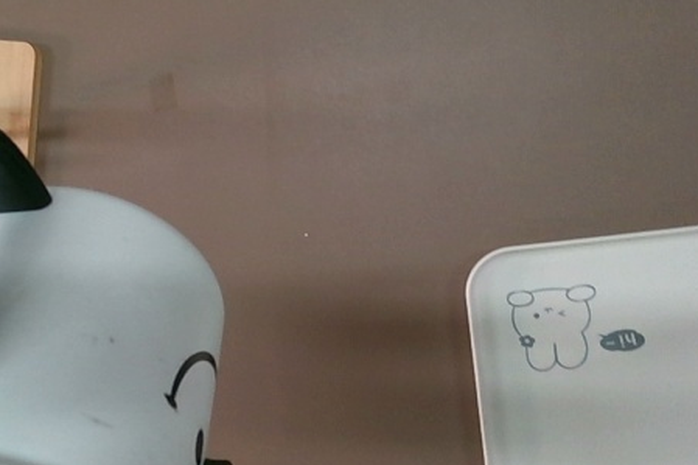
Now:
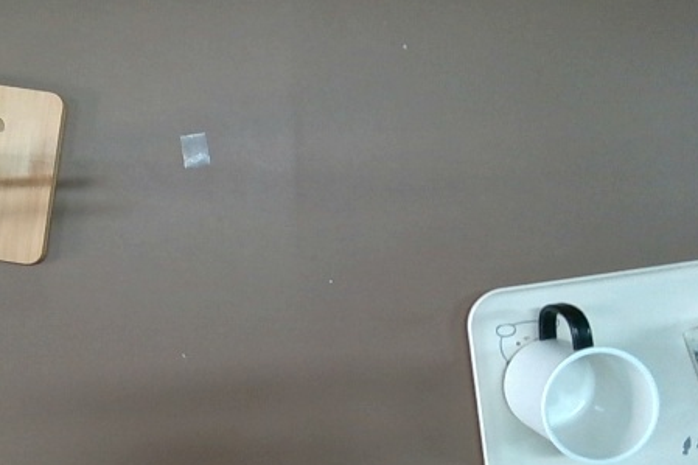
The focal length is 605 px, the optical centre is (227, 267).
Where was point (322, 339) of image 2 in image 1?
[296, 299]
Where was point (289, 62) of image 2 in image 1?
out of view
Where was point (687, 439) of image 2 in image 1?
out of view
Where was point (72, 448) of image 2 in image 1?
hidden
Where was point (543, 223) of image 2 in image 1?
[577, 163]
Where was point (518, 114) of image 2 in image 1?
[547, 21]
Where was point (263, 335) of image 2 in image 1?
[233, 291]
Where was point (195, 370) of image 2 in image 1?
hidden
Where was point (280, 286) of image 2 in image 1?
[251, 240]
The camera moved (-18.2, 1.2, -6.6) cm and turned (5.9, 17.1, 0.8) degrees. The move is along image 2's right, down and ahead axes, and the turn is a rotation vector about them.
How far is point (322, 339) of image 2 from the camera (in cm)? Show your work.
Match in image 1: (296, 299)
Lens distortion: small
With the camera's turn undone = (296, 299) rotated by (-5.9, -17.1, -0.8) degrees = (114, 363)
Shift in x = 114 - 322 = -208 px
Pixels from centre = 114 - 227 = -113 px
Depth = (focal length * move right - pixels from centre * move ahead) / shift = (605 * (-18.2) - (-113) * (-6.6)) / (-208) = (-11011 - 745.8) / (-208) = -11756.8 / (-208) = 56.5 cm
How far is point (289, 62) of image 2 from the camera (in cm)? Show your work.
Match in image 1: out of view, so can't triangulate
Estimated depth ≈ 55.9 cm
